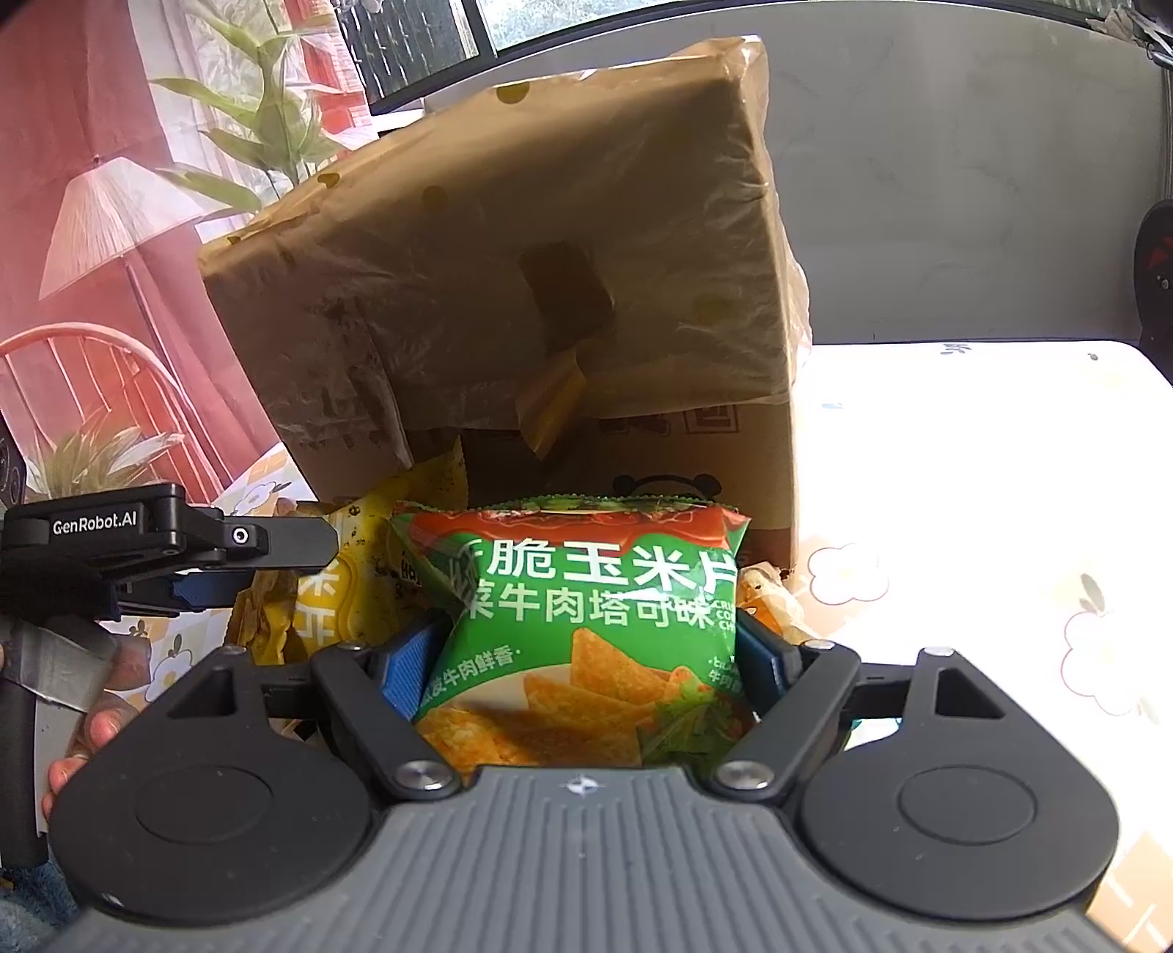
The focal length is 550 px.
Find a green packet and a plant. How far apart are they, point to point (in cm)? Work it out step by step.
Green packet: at (588, 649), depth ~ 10.7 cm
Plant: at (283, 140), depth ~ 57.7 cm
Offset in the image plane ~ 67.1 cm
Depth offset = 57.7 - 10.7 = 47.0 cm
Total distance = sqrt(offset in the image plane**2 + depth offset**2) = sqrt(67.1**2 + 47.0**2) = 81.9 cm
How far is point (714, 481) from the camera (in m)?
0.218
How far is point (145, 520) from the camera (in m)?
0.119
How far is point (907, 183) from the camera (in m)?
1.068
